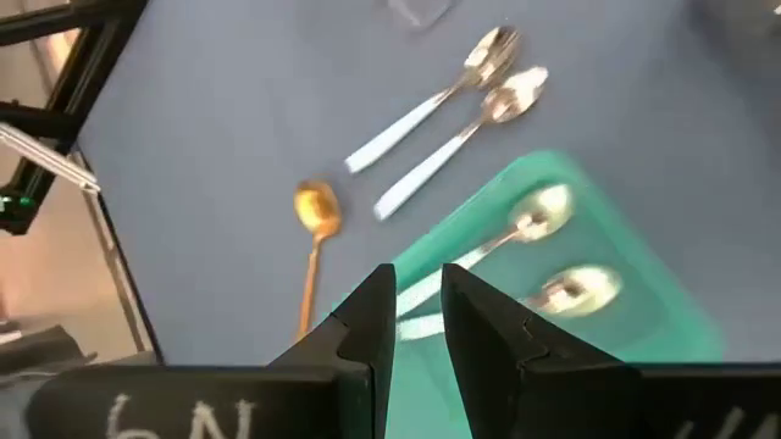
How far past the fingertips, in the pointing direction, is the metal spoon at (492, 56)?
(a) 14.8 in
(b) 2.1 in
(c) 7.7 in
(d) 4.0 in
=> c
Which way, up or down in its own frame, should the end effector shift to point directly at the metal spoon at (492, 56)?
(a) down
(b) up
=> b
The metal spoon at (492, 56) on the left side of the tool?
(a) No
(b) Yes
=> a
